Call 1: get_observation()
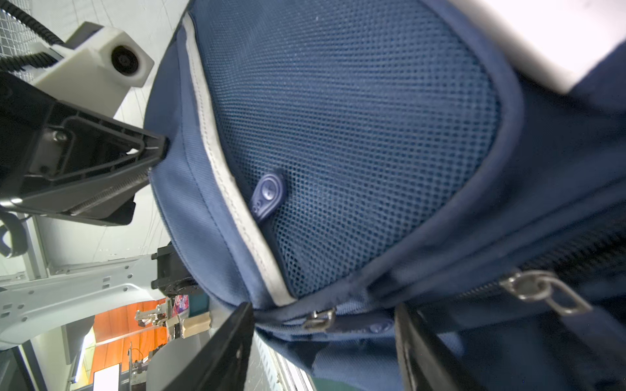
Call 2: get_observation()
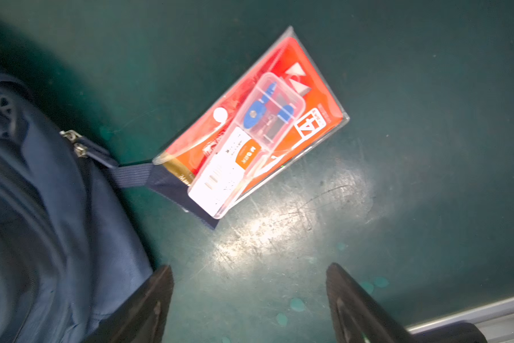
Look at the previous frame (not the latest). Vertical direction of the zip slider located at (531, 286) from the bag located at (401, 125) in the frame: down
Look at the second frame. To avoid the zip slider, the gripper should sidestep right.
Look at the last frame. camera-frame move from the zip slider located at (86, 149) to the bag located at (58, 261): 0.9 cm to the left, 9.7 cm down and 2.1 cm back
